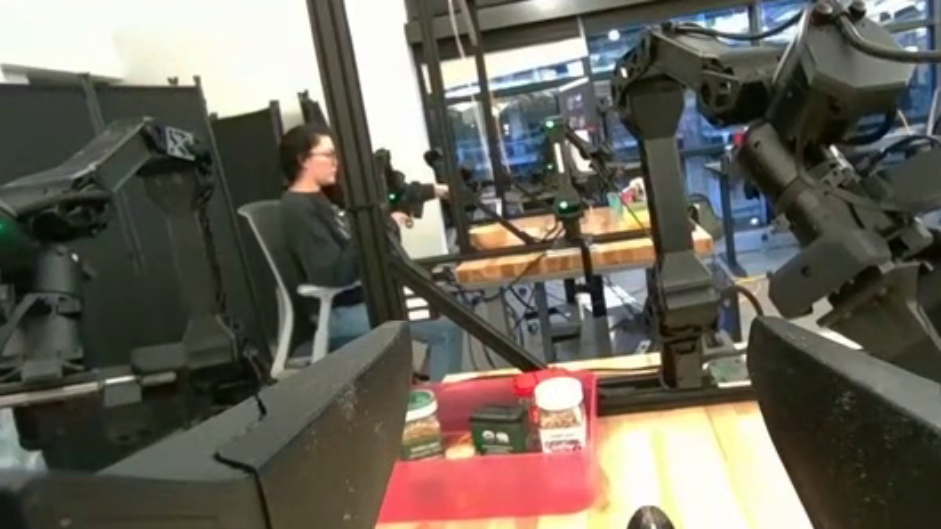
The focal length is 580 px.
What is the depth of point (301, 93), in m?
3.843
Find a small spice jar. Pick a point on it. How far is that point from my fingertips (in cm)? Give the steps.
Where the fingertips would meet: pixel (595, 352), depth ≈ 10.9 cm
Small spice jar: pixel (561, 390), depth ≈ 56.1 cm
Forward = object depth − fingertip depth = 56.1 − 10.9 = 45.2 cm
Right of the fingertips ≈ 1.1 cm
Down from the fingertips ≈ 11.4 cm
Distance = √(forward² + right² + down²) = √(45.2² + 1.1² + 11.4²) = 46.6 cm
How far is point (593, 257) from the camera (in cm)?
174.5
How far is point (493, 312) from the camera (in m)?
1.846
